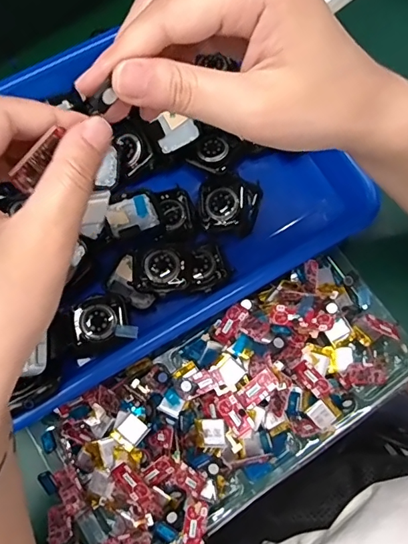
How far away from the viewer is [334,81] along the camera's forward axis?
193 millimetres

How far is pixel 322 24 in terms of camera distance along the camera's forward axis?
0.617 ft

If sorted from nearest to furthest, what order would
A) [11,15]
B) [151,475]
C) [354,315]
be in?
[151,475]
[354,315]
[11,15]

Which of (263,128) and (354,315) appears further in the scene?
(354,315)

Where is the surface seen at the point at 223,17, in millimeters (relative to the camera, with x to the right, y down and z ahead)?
(7, -93, 176)

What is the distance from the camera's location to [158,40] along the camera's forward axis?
0.179 meters

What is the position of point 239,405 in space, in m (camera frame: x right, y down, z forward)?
(0.023, 0.089, 0.310)

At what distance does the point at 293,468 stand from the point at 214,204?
19.7cm

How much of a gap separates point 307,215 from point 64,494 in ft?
0.886

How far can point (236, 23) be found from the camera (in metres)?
0.178

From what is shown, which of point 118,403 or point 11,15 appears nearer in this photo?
point 118,403

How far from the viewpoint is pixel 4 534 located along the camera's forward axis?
208 mm

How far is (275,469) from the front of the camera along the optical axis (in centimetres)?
32.5

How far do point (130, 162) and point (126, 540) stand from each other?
26.4 cm

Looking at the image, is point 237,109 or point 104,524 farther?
point 104,524

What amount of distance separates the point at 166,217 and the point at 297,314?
4.70 inches

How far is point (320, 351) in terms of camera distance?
1.077ft

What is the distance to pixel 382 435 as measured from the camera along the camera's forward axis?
43.1 centimetres

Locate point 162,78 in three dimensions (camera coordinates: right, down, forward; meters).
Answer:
(-0.016, -0.074, 0.184)

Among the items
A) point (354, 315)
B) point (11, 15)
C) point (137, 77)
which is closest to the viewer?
point (137, 77)

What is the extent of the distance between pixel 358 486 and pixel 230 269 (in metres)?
0.218

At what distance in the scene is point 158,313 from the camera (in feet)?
1.124

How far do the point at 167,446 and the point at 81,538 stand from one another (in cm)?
8.9
